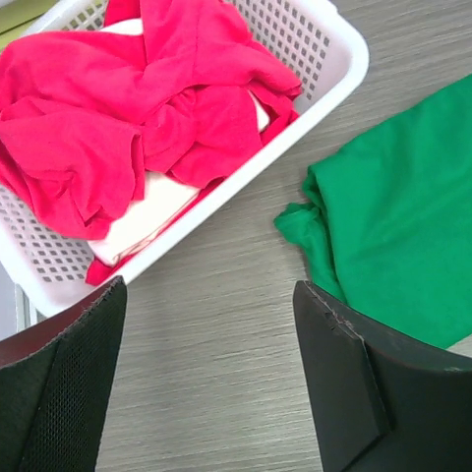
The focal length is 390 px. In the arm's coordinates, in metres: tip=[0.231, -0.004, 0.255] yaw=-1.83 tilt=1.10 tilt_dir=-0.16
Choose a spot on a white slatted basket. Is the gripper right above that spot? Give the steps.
White slatted basket: pixel (305, 31)
Where the gripper would land: (265, 306)
Offset right in the picture ~ 0.051 m
Offset up in the picture ~ 0.238 m
Picture right, in the arm's axes = (cos(yaw), sin(yaw)) = (cos(-1.83), sin(-1.83)) = (-0.256, -0.967)
Picture up, in the arm's axes = (-sin(yaw), cos(yaw)) = (0.967, -0.256)
Move = offset right * picture right + offset up * picture up = 0.051 * (-0.256, -0.967) + 0.238 * (0.967, -0.256) = (0.217, -0.110) m
Goal = tip + move = (0.231, -0.004) + (0.217, -0.110) = (0.448, -0.114) m
Distance to move = sqrt(0.217**2 + (-0.110)**2) = 0.243 m
Lined up (within 0.02 m)? 0.243 >= 0.02, so no
